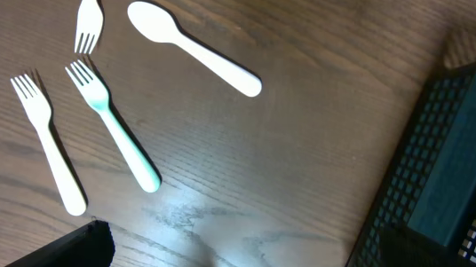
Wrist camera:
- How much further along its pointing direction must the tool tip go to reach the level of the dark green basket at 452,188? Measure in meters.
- I'd say 0.196 meters.
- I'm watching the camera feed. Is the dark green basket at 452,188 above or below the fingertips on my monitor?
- In the image, the dark green basket at 452,188 is above the fingertips.
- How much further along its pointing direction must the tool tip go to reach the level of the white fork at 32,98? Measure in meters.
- I'd say 0.226 meters.
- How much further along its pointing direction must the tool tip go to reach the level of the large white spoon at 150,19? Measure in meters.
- I'd say 0.256 meters.
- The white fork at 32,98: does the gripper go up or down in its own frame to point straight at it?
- To aim directly at the white fork at 32,98, the end effector must shift, in its own frame, down.
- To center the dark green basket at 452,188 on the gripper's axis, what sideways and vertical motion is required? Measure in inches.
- To line the gripper up with the dark green basket at 452,188 in its own frame, it should move 9.4 inches to the right and 4.9 inches down.
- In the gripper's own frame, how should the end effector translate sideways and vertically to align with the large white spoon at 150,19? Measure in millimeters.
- It's 97 millimeters to the left and 49 millimeters up.
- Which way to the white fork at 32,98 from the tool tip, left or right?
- From what I can see, left.
